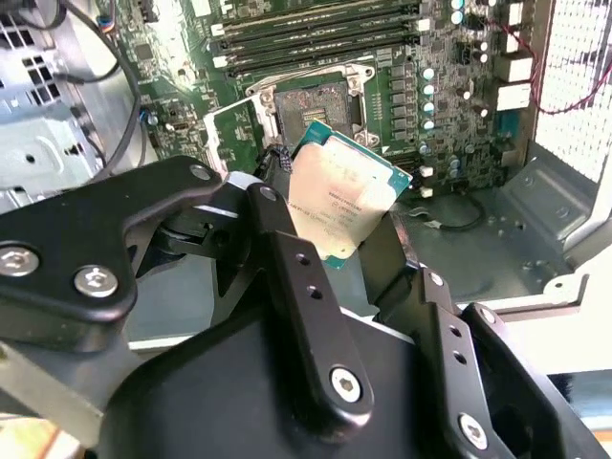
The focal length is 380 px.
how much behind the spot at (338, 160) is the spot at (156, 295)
It's 15.5 cm farther away.
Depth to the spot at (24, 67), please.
Approximately 28.0 cm.
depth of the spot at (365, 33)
Depth: 28.0 cm.
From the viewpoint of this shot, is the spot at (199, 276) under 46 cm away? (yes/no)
Yes
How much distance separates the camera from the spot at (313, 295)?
Somewhere near 8.4 cm.
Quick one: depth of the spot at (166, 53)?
I'd estimate 29.2 cm.
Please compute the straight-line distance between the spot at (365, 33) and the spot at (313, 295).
Just about 25.6 cm.
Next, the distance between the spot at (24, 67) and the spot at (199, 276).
Estimated: 20.5 cm.
